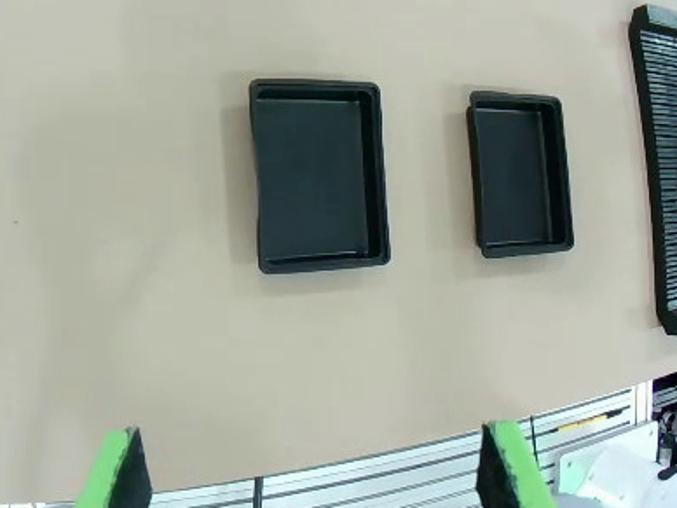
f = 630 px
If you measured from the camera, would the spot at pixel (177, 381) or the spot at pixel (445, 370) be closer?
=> The spot at pixel (177, 381)
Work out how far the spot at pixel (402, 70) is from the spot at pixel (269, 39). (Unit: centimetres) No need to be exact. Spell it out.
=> Sixteen centimetres
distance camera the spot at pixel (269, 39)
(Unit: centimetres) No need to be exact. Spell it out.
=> Sixty-three centimetres
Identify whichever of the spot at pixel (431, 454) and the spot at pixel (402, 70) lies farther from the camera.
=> The spot at pixel (431, 454)
